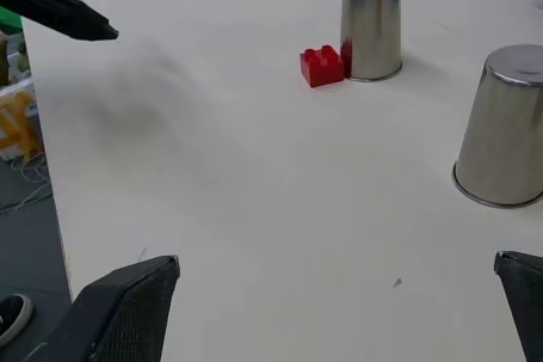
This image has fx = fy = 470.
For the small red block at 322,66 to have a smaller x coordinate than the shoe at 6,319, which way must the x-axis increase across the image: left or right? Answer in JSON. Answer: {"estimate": "left"}
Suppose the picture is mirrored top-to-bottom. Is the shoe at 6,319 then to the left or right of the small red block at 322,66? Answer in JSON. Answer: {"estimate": "left"}
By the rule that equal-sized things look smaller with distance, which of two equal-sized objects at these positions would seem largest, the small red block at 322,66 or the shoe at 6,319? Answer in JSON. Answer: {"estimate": "the small red block"}
